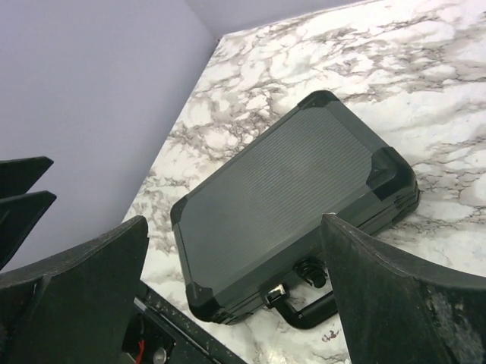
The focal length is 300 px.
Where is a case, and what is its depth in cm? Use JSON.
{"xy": [245, 227], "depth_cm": 40.6}
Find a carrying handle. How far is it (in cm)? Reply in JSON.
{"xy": [323, 309], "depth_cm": 38.1}
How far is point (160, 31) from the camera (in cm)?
80.4
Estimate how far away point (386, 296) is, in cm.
8.0
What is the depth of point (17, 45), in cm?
59.1
